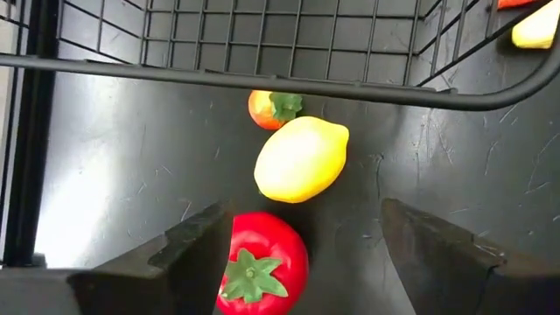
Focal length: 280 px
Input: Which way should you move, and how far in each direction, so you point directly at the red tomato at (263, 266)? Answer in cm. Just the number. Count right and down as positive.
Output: [-2.1, 5.9]
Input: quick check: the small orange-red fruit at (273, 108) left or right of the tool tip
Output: left
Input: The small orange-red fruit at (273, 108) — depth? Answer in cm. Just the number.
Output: 19.1
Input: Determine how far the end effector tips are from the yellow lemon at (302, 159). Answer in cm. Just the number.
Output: 6.7
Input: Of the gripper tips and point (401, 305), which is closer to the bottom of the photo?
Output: point (401, 305)
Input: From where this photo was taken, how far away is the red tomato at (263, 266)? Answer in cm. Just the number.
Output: 16.5
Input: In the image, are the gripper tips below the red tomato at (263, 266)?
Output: no
